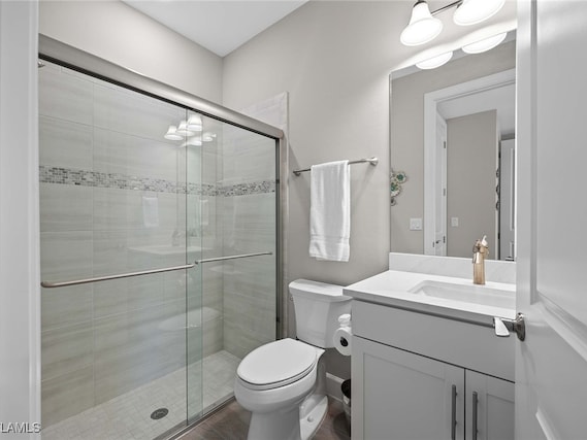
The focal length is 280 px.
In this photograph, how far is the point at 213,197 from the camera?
175 cm

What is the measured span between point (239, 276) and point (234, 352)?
0.52 meters

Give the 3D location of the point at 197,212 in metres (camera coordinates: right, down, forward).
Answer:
(-0.57, -0.04, 1.68)

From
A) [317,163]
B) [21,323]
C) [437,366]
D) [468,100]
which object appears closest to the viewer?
[21,323]

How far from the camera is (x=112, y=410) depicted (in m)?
1.51

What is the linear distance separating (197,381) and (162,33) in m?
2.44

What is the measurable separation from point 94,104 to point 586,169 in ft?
5.58

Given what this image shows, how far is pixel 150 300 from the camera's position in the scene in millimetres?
1598

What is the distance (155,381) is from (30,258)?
1351 millimetres

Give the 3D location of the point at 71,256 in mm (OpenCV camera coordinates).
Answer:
(-1061, 172, 1362)

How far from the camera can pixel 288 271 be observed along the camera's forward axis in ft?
6.74

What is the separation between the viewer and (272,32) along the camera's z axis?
2142 mm

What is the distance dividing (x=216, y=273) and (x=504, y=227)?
1.57m

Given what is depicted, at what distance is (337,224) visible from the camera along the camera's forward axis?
167 centimetres

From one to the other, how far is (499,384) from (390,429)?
0.44 meters

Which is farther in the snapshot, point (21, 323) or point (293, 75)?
point (293, 75)

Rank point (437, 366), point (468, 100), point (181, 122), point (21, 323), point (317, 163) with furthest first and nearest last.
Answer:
point (317, 163), point (181, 122), point (468, 100), point (437, 366), point (21, 323)

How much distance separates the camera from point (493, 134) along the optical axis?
1262 mm

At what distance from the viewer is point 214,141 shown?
1720mm

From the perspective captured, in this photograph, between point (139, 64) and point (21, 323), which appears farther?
point (139, 64)

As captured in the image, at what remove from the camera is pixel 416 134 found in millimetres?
1468

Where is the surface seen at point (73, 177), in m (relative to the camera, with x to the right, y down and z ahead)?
(-1.03, -0.20, 1.33)
